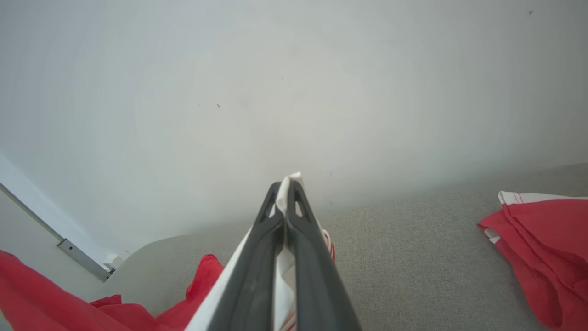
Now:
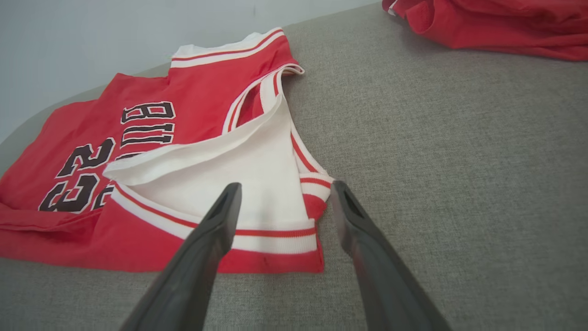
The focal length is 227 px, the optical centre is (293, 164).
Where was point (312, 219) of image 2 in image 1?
out of view
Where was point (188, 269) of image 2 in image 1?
on the gripper
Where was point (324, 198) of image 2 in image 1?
out of view
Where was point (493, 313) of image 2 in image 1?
out of view
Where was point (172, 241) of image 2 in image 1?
out of view
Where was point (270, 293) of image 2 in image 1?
out of view
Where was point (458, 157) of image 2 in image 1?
out of view
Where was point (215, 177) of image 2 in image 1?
out of view
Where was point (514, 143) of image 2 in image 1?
out of view
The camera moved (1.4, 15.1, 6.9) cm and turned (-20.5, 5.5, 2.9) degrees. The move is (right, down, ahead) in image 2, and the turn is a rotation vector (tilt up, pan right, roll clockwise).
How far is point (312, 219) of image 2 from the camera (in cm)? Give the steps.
Match in image 1: out of view, so can't triangulate
Depth ≈ 13.0 cm
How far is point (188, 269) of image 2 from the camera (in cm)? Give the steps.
Match in image 1: it moves with the camera, so can't triangulate
Depth ≈ 6.4 cm
